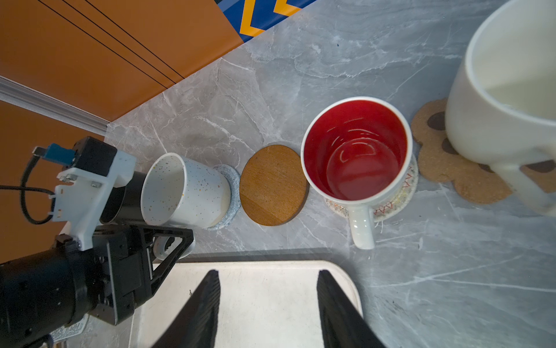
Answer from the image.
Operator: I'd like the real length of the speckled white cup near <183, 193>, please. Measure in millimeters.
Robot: approximately 120 mm
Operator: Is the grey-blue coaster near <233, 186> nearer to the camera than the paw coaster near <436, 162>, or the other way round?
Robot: the paw coaster
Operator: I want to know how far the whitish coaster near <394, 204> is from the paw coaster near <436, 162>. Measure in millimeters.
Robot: approximately 55 mm
